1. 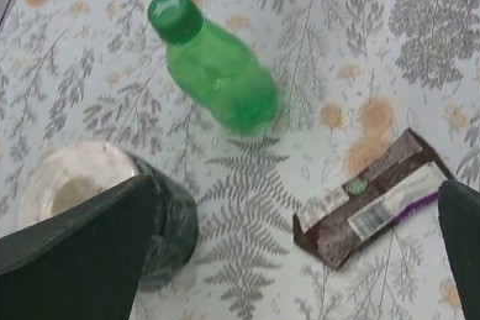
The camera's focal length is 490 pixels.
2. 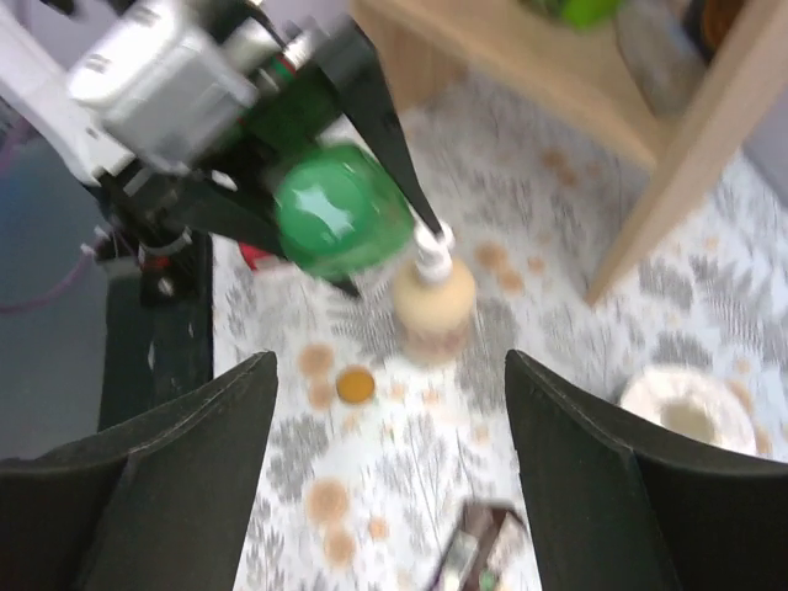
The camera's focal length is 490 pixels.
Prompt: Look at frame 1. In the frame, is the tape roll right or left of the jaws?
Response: Left.

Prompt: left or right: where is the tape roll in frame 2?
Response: Right.

